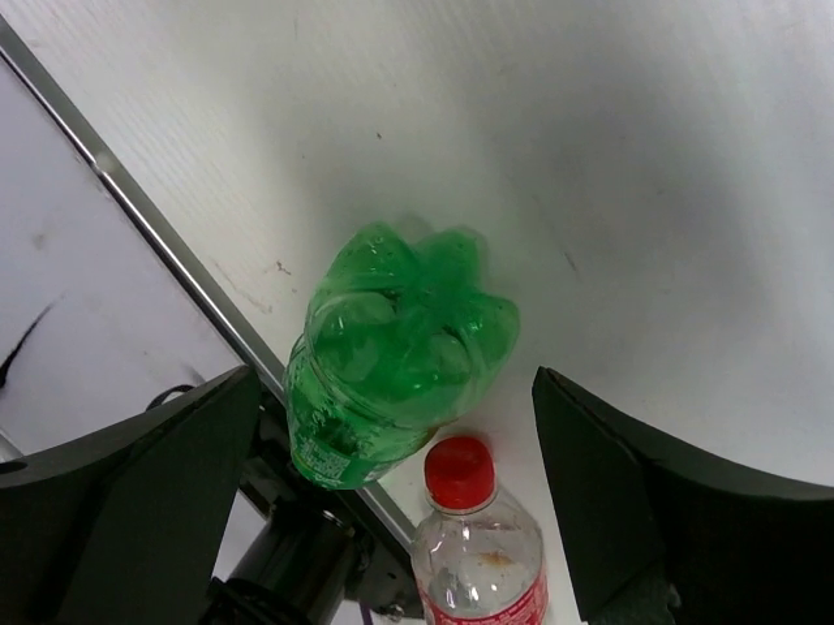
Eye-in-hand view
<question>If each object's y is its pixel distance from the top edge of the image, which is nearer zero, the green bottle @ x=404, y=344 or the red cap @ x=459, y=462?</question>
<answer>The green bottle.</answer>
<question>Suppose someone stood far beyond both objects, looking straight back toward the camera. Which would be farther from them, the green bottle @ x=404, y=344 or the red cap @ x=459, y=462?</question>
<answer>The green bottle.</answer>
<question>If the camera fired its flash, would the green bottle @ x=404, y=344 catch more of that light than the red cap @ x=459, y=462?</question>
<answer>Yes.</answer>
